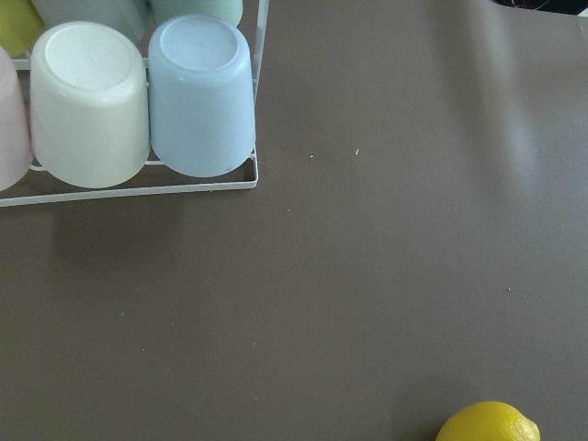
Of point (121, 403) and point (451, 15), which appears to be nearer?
point (121, 403)

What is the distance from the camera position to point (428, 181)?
43.1 centimetres

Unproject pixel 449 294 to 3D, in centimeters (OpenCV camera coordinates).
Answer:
(14.6, 6.7, 40.3)

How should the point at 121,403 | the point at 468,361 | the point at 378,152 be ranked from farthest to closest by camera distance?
1. the point at 378,152
2. the point at 468,361
3. the point at 121,403

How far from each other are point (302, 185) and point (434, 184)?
0.135 meters

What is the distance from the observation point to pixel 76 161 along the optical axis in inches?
10.35

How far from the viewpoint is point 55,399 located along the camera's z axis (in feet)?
1.062

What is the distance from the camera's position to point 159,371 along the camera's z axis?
0.342m

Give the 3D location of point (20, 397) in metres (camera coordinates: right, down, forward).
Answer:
(-0.206, 0.131, 0.320)

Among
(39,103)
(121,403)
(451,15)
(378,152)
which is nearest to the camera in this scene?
(39,103)

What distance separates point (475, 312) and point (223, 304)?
9.23 inches

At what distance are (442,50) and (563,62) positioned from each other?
15.7 cm

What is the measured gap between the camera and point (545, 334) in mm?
410

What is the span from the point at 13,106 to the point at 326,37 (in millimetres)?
318

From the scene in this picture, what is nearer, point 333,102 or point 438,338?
point 438,338

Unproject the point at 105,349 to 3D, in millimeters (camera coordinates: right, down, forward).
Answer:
(-150, 100, 339)

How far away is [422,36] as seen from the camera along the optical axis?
18.80 inches

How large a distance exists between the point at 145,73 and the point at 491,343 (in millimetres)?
367

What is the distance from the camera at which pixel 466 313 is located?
0.401m

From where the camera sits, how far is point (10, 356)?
32.6 cm

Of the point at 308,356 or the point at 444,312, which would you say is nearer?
the point at 308,356

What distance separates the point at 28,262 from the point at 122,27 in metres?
0.200

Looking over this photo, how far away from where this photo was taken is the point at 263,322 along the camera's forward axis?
0.366 m
